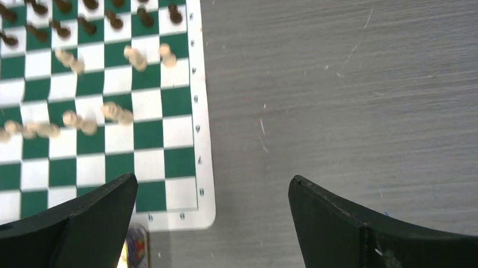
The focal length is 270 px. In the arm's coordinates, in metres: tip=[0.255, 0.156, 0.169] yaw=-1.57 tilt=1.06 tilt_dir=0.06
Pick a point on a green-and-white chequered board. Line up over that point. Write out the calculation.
Green-and-white chequered board: at (23, 174)
Where the gripper would land: (227, 189)
Offset right in the picture ≈ -0.255 m
Offset up in the picture ≈ 0.018 m
Picture right, in the arm's axes = (cos(yaw), sin(yaw)) = (cos(-1.57), sin(-1.57)) = (0.001, -1.000)
Picture up, in the arm's axes = (-sin(yaw), cos(yaw)) = (1.000, 0.001)
Move = offset right * picture right + offset up * picture up = -0.255 * (0.001, -1.000) + 0.018 * (1.000, 0.001) = (0.018, 0.255) m
Goal = tip + move = (0.255, 0.156) + (0.018, 0.255) = (0.273, 0.411) m
Distance to move = sqrt(0.018^2 + 0.255^2) = 0.256 m
Lined up before moving (within 0.02 m)? 0.256 >= 0.02, so no
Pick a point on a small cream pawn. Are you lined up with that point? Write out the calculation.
Small cream pawn: at (169, 60)
Where the gripper would land: (227, 189)
Offset right in the picture ≈ -0.069 m
Offset up in the picture ≈ 0.156 m
Picture right, in the arm's axes = (cos(yaw), sin(yaw)) = (cos(-1.57), sin(-1.57)) = (0.001, -1.000)
Picture up, in the arm's axes = (-sin(yaw), cos(yaw)) = (1.000, 0.001)
Move = offset right * picture right + offset up * picture up = -0.069 * (0.001, -1.000) + 0.156 * (1.000, 0.001) = (0.156, 0.069) m
Goal = tip + move = (0.255, 0.156) + (0.156, 0.069) = (0.411, 0.225) m
Distance to move = sqrt(0.156^2 + 0.069^2) = 0.171 m
Lined up (within 0.02 m)? 0.171 >= 0.02, so no
